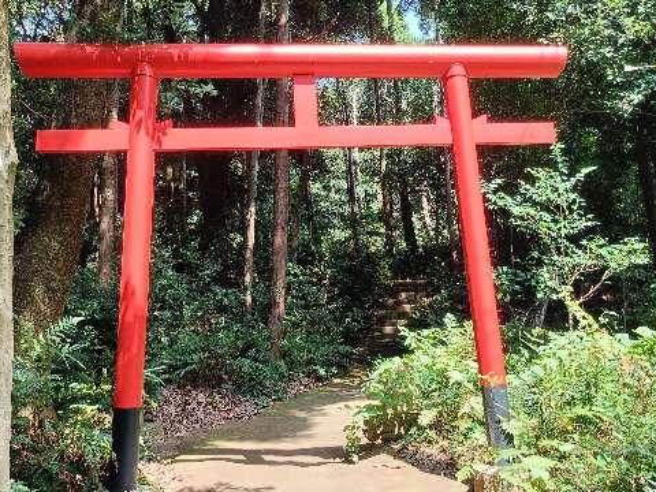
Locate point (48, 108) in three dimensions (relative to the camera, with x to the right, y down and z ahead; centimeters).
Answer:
(-446, -219, 1020)

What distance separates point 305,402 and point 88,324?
12.8ft

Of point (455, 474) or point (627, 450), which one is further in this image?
point (455, 474)

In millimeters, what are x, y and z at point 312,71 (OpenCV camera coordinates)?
(-135, -1503, 5461)

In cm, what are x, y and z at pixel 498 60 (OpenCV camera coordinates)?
(150, -163, 555)

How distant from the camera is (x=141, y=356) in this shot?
4.84 meters

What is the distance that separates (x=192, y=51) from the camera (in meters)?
5.26

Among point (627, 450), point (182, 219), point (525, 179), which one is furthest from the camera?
point (182, 219)

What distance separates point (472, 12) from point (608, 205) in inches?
212

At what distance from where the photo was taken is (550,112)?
11509 mm

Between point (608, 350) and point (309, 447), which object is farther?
point (309, 447)

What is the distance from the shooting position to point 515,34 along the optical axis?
11.4m

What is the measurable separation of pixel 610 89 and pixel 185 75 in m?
7.77

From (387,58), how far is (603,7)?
6.15m

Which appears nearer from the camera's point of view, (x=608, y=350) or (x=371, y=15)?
(x=608, y=350)

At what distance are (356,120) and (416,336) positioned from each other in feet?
65.0

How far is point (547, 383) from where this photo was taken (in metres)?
4.61

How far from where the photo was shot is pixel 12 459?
4.33 metres

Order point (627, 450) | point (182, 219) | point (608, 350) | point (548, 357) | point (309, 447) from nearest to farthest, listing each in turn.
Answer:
point (627, 450), point (608, 350), point (548, 357), point (309, 447), point (182, 219)

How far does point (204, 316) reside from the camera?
12.1 meters

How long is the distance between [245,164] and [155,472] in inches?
450

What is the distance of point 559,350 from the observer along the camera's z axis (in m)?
5.19

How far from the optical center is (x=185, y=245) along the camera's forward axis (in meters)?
15.3
